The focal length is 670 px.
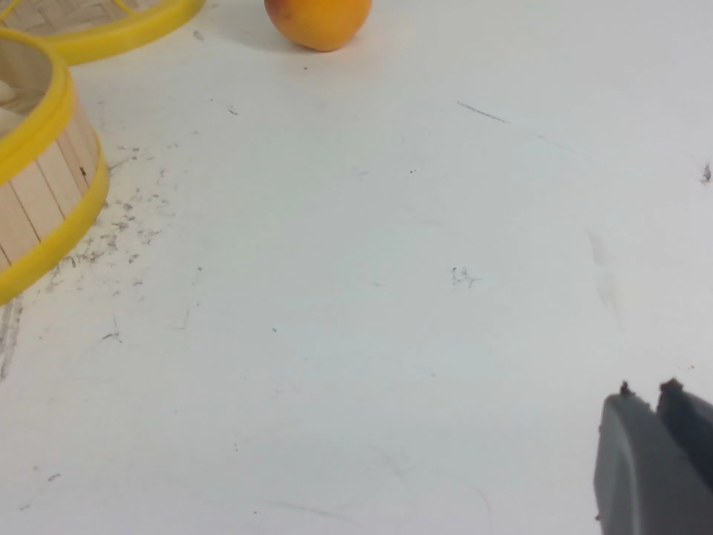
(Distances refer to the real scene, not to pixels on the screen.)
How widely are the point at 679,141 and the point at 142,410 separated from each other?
1.012 ft

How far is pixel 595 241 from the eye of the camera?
1.044 ft

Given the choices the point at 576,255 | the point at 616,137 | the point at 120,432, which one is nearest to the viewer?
the point at 120,432

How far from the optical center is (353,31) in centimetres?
49.1

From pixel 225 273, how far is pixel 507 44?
0.277 meters

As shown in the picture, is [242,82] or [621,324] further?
[242,82]

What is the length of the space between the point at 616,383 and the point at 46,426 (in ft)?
0.749

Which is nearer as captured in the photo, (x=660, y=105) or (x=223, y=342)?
(x=223, y=342)

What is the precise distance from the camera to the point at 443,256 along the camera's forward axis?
0.324m

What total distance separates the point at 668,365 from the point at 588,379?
3.2cm

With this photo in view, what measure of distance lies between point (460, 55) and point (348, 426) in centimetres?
31.4

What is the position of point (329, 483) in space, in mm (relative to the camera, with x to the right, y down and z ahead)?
(-10, 78, 242)

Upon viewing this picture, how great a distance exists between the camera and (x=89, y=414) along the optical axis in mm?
280

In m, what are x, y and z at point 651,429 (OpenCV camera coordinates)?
(0.042, 0.023, 0.094)

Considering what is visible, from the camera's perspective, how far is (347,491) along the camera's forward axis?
239 millimetres

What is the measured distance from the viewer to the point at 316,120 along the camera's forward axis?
0.437 meters

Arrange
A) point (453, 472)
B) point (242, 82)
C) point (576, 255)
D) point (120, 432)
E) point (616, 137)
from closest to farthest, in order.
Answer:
1. point (453, 472)
2. point (120, 432)
3. point (576, 255)
4. point (616, 137)
5. point (242, 82)

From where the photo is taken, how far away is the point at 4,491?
258 mm

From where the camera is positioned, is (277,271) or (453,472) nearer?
(453,472)

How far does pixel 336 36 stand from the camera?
0.485m

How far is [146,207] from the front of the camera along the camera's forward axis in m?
0.386

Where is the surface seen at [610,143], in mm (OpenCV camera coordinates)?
(143, -70, 376)

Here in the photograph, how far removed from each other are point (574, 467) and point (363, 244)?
0.152m
